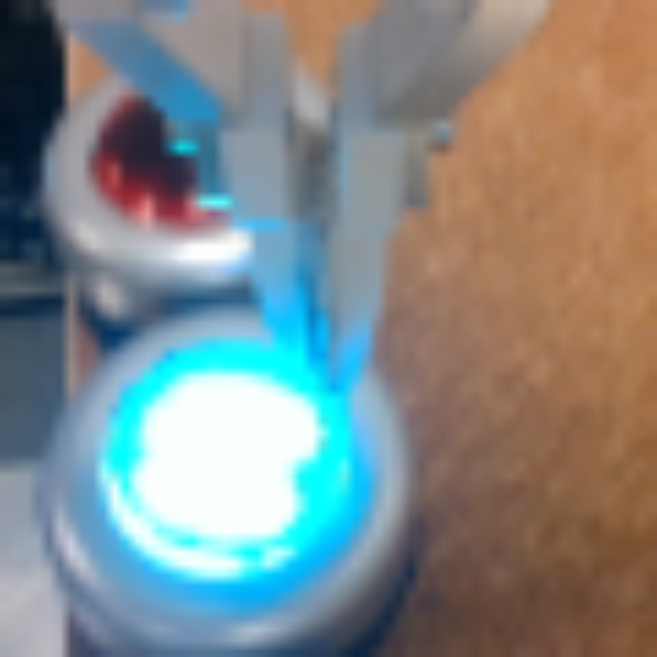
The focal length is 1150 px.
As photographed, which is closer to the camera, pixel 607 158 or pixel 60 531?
pixel 60 531

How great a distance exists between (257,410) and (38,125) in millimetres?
1742

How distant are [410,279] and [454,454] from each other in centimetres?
4.7

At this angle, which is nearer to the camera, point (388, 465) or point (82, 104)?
point (388, 465)

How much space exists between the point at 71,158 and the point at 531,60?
0.130 metres

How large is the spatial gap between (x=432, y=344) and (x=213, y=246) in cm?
5.9

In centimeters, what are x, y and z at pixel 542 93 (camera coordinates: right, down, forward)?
(5.6, -6.2, 30.0)

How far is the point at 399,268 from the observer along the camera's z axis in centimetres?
27.4

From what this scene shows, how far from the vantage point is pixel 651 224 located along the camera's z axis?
0.276 meters

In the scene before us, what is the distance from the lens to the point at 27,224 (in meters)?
1.779

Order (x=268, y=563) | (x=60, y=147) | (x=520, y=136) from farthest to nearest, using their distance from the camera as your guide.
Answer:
(x=520, y=136) > (x=60, y=147) > (x=268, y=563)

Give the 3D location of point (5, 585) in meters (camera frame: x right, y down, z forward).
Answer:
(-0.193, 0.154, 0.698)

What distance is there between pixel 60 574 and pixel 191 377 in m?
0.041

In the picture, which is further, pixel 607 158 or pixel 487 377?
pixel 607 158

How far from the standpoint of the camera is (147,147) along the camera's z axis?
24.2cm

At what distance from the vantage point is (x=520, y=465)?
0.245m

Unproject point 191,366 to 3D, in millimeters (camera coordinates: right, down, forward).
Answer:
(-25, 7, 209)

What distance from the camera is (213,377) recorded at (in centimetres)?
20.7

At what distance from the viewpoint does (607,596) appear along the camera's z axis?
8.99 inches

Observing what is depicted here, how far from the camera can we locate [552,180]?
285 mm

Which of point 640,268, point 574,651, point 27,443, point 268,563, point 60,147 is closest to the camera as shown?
point 268,563

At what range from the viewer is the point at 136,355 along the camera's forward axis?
216 mm

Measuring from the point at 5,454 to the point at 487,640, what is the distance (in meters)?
1.614
